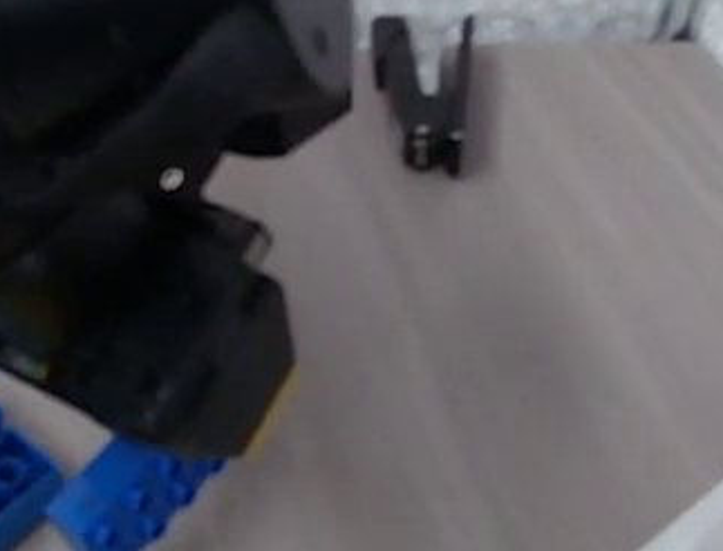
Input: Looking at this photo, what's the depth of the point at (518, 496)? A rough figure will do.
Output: 38 centimetres.
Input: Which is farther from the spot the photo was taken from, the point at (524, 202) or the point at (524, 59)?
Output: The point at (524, 59).
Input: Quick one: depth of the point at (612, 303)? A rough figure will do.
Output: 48 centimetres.
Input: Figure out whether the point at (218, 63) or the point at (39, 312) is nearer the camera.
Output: The point at (218, 63).
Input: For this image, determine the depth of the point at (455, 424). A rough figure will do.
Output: 41 centimetres.
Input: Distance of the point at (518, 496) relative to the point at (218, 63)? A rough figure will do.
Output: 28 centimetres.
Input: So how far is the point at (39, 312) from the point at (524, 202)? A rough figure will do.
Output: 35 centimetres.
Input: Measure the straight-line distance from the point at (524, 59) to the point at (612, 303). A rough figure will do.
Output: 24 centimetres.
